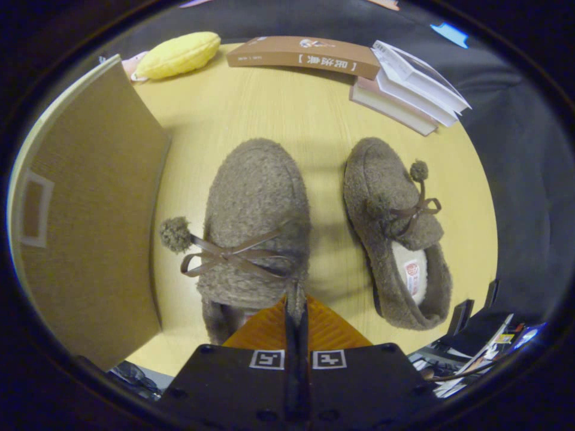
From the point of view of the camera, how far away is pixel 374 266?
0.550 ft

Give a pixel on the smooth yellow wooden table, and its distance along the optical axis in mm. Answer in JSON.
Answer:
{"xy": [283, 114], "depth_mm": 235}

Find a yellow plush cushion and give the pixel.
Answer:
(179, 54)

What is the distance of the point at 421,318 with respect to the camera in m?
0.120

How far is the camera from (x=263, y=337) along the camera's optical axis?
3.19 inches

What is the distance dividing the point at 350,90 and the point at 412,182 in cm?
24.4

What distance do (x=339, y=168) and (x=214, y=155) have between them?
14.8 cm

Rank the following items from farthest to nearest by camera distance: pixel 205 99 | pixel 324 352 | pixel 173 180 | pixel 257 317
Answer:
pixel 205 99
pixel 173 180
pixel 257 317
pixel 324 352

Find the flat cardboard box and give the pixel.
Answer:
[91,209]

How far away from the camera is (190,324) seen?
158 mm

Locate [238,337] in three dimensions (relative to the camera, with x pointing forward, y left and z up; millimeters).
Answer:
(79, 26, -71)

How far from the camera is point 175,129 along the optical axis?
20.7cm

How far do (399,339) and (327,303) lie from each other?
135mm

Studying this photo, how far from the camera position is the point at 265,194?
14.1 centimetres

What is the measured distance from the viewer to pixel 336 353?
6.0 centimetres

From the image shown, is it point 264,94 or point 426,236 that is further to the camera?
point 264,94

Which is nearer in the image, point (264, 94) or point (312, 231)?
point (312, 231)

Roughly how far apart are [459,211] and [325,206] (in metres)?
0.257

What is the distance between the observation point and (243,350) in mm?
64

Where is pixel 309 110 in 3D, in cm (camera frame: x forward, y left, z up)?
(24.4, -3.0, 17.4)
